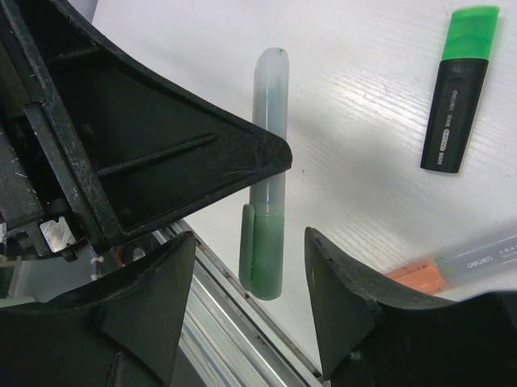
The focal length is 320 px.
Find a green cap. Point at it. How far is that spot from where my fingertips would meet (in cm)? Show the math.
Where the fingertips would meet: pixel (248, 237), depth: about 14.9 cm
Green cap: pixel (472, 24), depth: about 19.2 cm
Ahead = object depth - fingertip depth = 19.2 - 14.9 = 4.3 cm
Right of the fingertips: about 13.5 cm
Down from the fingertips: about -12.4 cm
Straight-line distance = sqrt(ahead^2 + right^2 + down^2) = sqrt(4.3^2 + 13.5^2 + (-12.4)^2) = 18.8 cm
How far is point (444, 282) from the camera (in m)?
0.206
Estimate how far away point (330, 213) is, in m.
0.265
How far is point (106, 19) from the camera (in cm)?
50.9
